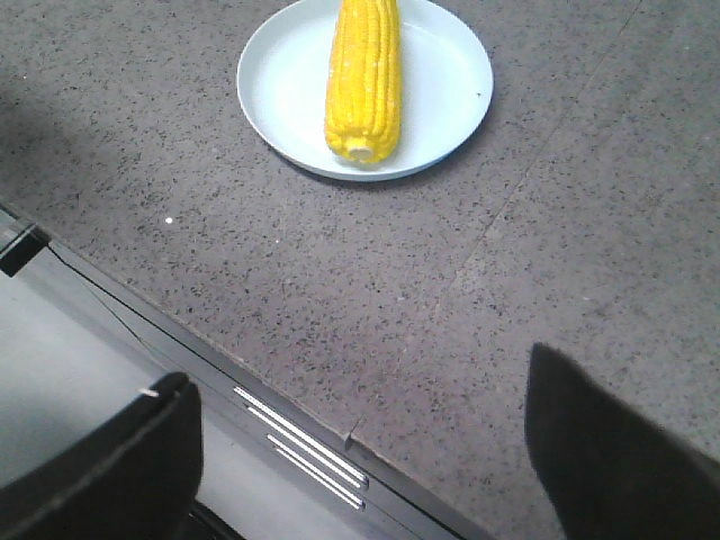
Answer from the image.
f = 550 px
Prompt: Which is at a greater distance from the camera, the spot at pixel column 666, row 210 or the spot at pixel column 658, row 81?
Response: the spot at pixel column 658, row 81

Prompt: Which of the spot at pixel column 196, row 390 or the spot at pixel column 702, row 416 is the shorter distance from the camera?
Response: the spot at pixel column 196, row 390

Prompt: Please compare the spot at pixel column 150, row 213 and the spot at pixel column 633, row 72 and say which is nearer to the camera.
Response: the spot at pixel column 150, row 213

